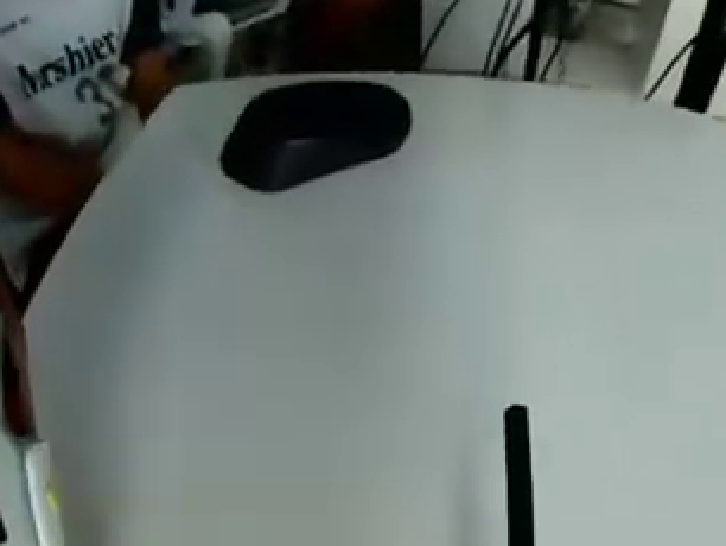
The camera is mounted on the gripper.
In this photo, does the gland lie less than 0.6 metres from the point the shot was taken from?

no gland visible

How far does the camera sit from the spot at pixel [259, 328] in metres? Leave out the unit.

0.199

